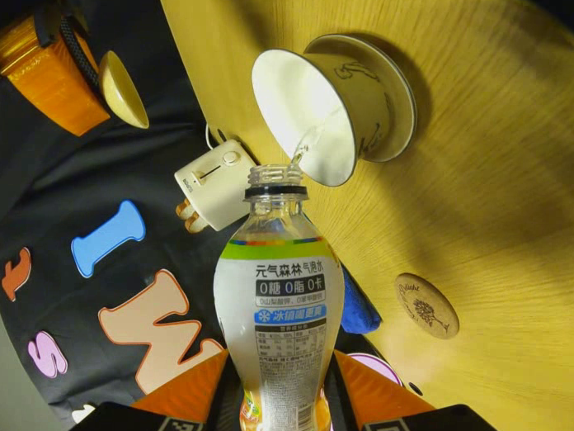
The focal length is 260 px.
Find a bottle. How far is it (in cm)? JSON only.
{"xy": [279, 275], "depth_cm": 9.1}
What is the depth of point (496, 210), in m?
0.12
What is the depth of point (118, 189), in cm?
66.3
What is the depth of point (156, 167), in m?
0.67
